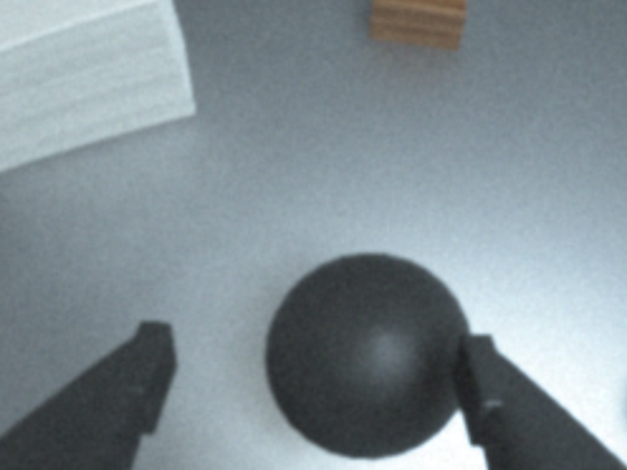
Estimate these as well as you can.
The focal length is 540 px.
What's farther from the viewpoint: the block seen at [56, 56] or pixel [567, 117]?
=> pixel [567, 117]
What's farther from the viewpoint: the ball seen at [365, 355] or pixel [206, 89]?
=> pixel [206, 89]
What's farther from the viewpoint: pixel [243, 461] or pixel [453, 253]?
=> pixel [453, 253]
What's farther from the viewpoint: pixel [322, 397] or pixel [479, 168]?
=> pixel [479, 168]
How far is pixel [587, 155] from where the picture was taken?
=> ~242 millimetres
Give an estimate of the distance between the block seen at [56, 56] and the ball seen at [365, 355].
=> ~170 millimetres
